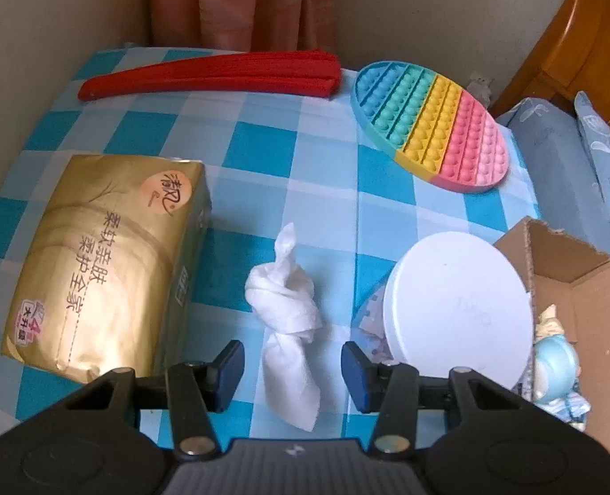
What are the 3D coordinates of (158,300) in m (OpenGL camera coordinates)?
(-0.070, -0.025, -0.147)

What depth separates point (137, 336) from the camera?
0.136 meters

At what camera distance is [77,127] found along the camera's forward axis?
261mm

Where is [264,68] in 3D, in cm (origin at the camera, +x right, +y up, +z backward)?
(-4.0, 18.7, -30.7)

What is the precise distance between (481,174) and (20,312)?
1.317ft

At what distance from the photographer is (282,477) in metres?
0.048

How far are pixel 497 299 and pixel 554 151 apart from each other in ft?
2.568

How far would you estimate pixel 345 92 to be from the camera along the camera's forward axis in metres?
0.339

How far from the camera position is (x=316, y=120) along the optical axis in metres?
0.309

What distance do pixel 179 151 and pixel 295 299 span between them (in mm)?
172

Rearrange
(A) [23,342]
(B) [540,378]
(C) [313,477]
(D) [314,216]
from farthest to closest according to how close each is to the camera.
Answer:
(D) [314,216]
(B) [540,378]
(A) [23,342]
(C) [313,477]

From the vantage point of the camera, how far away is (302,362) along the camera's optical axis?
0.574 feet

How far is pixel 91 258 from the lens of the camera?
0.479ft

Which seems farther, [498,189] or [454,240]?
[498,189]

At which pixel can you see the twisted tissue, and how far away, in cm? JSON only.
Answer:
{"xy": [287, 323], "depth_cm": 18.3}

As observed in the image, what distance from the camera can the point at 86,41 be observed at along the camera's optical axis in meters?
0.291

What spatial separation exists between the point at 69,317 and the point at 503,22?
1.240 metres
